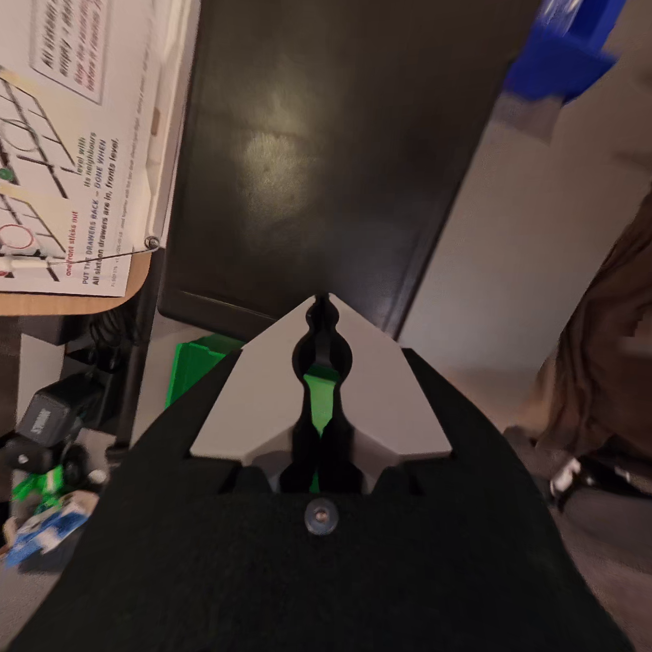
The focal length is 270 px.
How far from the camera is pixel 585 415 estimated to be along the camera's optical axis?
0.457 metres

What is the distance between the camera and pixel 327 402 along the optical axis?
16.99 inches

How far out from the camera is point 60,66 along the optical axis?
17.2 cm

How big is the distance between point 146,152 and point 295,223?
164 mm

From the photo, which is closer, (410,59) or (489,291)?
(410,59)

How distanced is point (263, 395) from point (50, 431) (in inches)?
17.33

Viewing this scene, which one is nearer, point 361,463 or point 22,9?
point 361,463

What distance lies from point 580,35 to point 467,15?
28.3 centimetres

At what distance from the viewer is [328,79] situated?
14.4 cm

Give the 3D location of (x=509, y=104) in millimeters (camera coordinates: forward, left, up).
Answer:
(328, -221, 266)

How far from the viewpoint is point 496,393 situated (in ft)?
1.415

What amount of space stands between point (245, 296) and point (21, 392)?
50.6 centimetres

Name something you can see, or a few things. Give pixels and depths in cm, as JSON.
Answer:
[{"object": "board", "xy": [70, 159], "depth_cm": 19.2}, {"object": "cabinet", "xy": [317, 159], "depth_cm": 15.4}, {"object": "blue bin", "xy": [564, 59], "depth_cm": 25.2}]

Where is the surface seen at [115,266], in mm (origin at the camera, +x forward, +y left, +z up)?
(240, 185, 53)

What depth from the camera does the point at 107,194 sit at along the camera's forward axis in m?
0.216

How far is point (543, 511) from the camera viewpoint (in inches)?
2.11

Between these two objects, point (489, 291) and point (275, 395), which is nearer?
point (275, 395)

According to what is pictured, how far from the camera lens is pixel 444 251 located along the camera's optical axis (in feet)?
1.230
